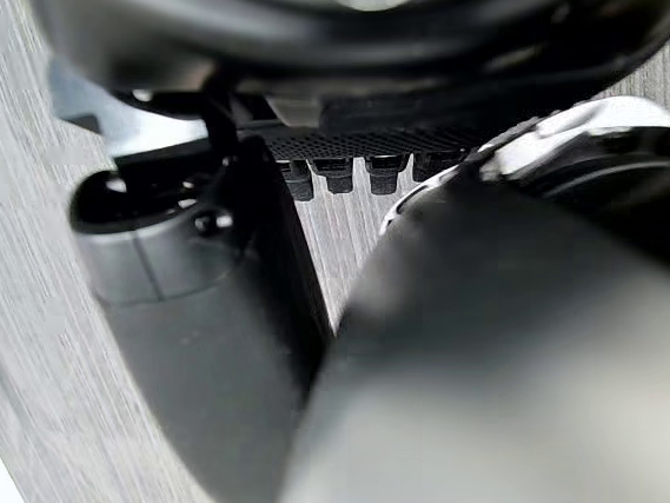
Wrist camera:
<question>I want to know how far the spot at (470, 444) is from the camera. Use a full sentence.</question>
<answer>The distance from the camera to the spot at (470, 444) is 2.5 in.</answer>
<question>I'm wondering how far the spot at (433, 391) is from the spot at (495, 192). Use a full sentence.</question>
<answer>distance from the spot at (495, 192) to the spot at (433, 391) is roughly 1.8 in</answer>
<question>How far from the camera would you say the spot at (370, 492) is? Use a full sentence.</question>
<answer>In camera coordinates, the spot at (370, 492) has a depth of 2.4 in.</answer>
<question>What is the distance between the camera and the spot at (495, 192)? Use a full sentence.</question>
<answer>The spot at (495, 192) sits 3.1 in from the camera.</answer>
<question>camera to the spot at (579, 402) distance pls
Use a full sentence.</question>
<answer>The camera sees the spot at (579, 402) at a depth of 2.1 in.</answer>
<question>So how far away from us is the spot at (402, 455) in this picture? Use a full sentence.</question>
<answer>In this image, the depth of the spot at (402, 455) is roughly 2.6 in.</answer>
